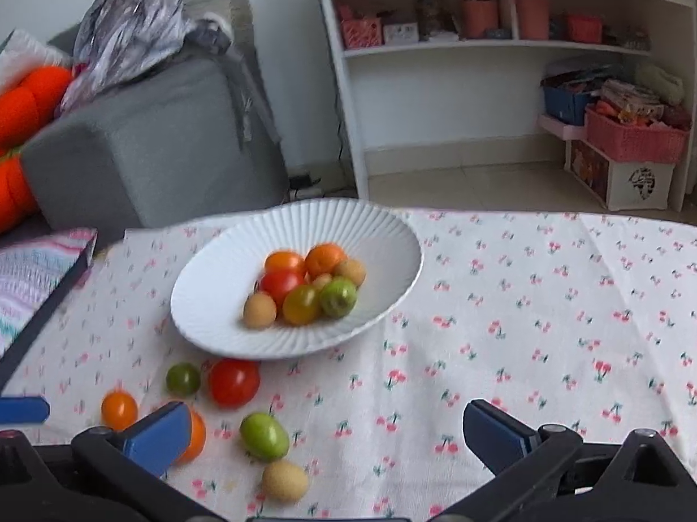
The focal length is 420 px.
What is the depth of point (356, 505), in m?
0.218
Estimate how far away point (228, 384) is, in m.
0.277
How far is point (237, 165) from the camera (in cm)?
85.4
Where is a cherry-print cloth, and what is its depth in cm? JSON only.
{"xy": [557, 330], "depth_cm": 28.4}
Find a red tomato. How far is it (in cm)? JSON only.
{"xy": [233, 382], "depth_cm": 27.7}
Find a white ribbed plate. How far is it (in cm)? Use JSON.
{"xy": [218, 313], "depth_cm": 33.5}
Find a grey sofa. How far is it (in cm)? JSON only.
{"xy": [150, 149], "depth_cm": 54.0}
